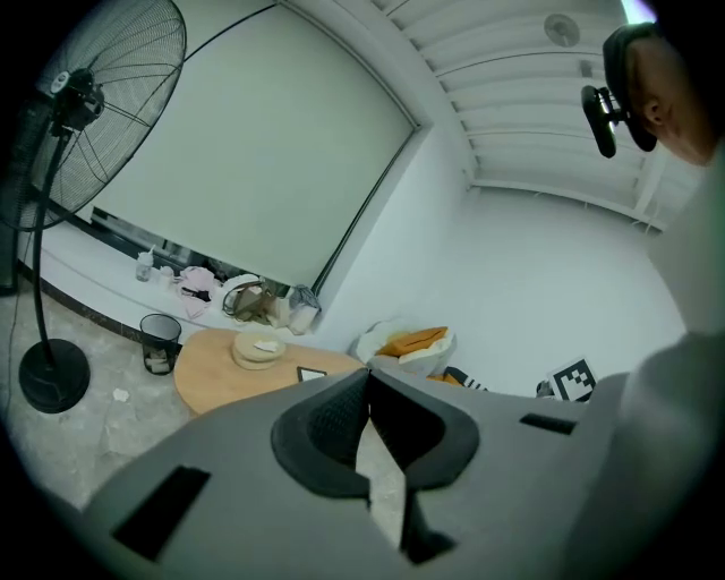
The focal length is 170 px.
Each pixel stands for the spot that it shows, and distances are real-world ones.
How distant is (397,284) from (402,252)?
12.36 inches

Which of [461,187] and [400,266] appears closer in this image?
[400,266]

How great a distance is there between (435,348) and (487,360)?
2.088 feet

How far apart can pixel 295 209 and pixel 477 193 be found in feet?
7.00

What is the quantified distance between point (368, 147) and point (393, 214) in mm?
611

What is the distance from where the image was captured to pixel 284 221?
107.1 cm

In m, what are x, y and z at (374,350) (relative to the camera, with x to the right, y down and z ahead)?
(0.088, 0.513, 1.344)

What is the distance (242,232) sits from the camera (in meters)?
0.94

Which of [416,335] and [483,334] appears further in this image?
[483,334]

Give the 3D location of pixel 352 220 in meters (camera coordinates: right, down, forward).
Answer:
(-0.090, -0.569, 1.376)

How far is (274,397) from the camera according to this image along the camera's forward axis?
0.07m

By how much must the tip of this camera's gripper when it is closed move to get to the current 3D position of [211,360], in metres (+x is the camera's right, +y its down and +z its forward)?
(-0.551, 0.207, 0.352)

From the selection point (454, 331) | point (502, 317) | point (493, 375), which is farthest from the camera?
point (454, 331)

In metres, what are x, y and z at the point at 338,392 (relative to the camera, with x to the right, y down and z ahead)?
(-0.013, 0.051, 0.076)

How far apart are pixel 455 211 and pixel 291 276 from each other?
192.7 cm

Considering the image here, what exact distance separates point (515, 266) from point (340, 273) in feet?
5.34

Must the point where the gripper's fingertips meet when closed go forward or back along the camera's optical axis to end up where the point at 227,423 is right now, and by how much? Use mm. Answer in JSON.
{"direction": "back", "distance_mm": 65}

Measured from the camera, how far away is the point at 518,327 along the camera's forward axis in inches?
45.47

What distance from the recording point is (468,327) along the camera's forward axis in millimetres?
1453

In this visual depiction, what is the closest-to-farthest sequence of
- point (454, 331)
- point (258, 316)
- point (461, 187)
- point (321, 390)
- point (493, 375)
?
point (321, 390) < point (258, 316) < point (493, 375) < point (454, 331) < point (461, 187)

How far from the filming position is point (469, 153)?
146.4cm

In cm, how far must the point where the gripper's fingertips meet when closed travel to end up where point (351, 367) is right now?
96.8

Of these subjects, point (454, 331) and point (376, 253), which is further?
point (454, 331)

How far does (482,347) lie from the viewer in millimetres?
1312

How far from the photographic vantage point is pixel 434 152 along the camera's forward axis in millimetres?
1279

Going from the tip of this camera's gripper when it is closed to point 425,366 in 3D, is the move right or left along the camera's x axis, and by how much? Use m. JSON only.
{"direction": "right", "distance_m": 0.392}

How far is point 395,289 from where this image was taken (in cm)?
161.0
